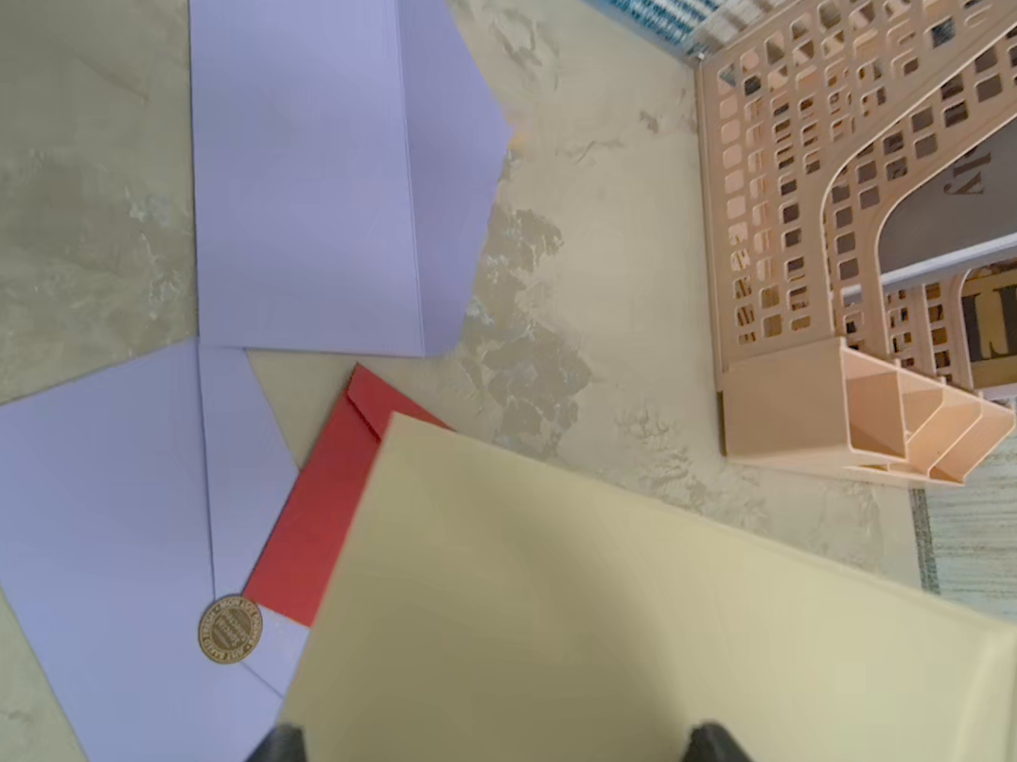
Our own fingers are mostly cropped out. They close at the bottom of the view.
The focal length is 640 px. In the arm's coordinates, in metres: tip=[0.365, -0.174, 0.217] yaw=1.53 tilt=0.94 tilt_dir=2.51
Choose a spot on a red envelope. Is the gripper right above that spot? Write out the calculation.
Red envelope: at (289, 576)
Going straight down, the gripper lands at: (196, 649)
Offset right in the image ≈ 0.034 m
Offset up in the image ≈ 0.026 m
Image right, in the arm's axes = (cos(yaw), sin(yaw)) = (cos(1.53), sin(1.53)) = (0.041, 0.999)
Image up, in the arm's axes = (-sin(yaw), cos(yaw)) = (-0.999, 0.041)
Move = offset right × image right + offset up × image up = 0.034 × (0.041, 0.999) + 0.026 × (-0.999, 0.041) = (-0.025, 0.035) m
Goal = tip + move = (0.365, -0.174) + (-0.025, 0.035) = (0.340, -0.139) m
Distance to move = √((-0.025)² + 0.035²) = 0.043 m
Lined up (within 0.02 m)? 0.043 ≥ 0.02, so no
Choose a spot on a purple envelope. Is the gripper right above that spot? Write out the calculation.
Purple envelope: at (353, 131)
Going straight down, the gripper lands at: (196, 649)
Offset right in the image ≈ 0.046 m
Offset up in the image ≈ 0.231 m
Image right, in the arm's axes = (cos(yaw), sin(yaw)) = (cos(1.53), sin(1.53)) = (0.041, 0.999)
Image up, in the arm's axes = (-sin(yaw), cos(yaw)) = (-0.999, 0.041)
Move = offset right × image right + offset up × image up = 0.046 × (0.041, 0.999) + 0.231 × (-0.999, 0.041) = (-0.229, 0.055) m
Goal = tip + move = (0.365, -0.174) + (-0.229, 0.055) = (0.136, -0.119) m
Distance to move = √((-0.229)² + 0.055²) = 0.236 m
Lined up (within 0.02 m)? 0.236 ≥ 0.02, so no
